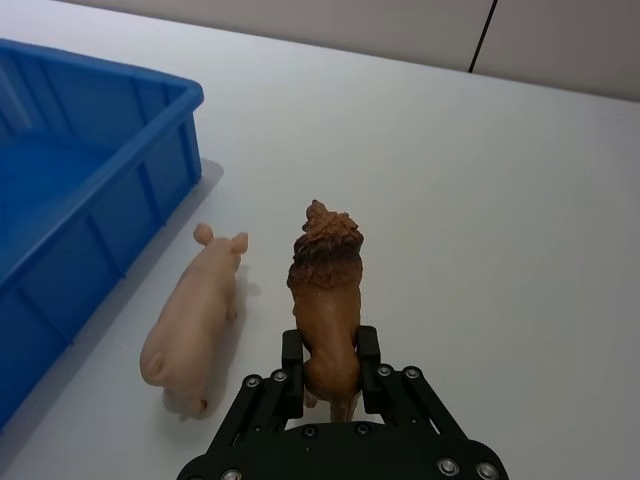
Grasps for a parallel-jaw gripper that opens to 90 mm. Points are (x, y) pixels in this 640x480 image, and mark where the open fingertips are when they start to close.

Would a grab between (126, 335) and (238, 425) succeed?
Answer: Yes

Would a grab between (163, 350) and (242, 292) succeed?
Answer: No

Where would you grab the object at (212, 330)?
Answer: [[158, 313], [252, 325]]

